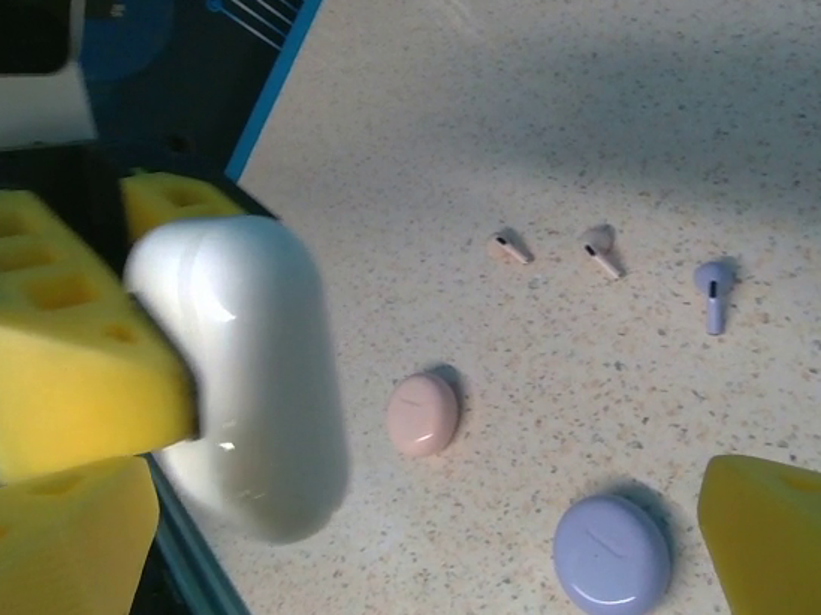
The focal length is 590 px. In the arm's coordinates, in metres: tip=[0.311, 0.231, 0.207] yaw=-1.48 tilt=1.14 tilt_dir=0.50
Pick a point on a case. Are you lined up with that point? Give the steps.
Case: at (243, 367)
Going straight down, the gripper lands at: (770, 552)
Error right in the image ≈ -0.015 m
Error up in the image ≈ 0.015 m
Image right, in the arm's axes = (cos(yaw), sin(yaw)) = (cos(-1.48), sin(-1.48)) = (0.091, -0.996)
Image up, in the arm's axes = (-sin(yaw), cos(yaw)) = (0.996, 0.091)
Move = error right × image right + error up × image up = -0.015 × (0.091, -0.996) + 0.015 × (0.996, 0.091) = (0.014, 0.016) m
Goal = tip + move = (0.311, 0.231) + (0.014, 0.016) = (0.325, 0.247) m
Distance to move = √(0.014² + 0.016²) = 0.021 m
Lined up (within 0.02 m)? 0.021 ≥ 0.02, so no
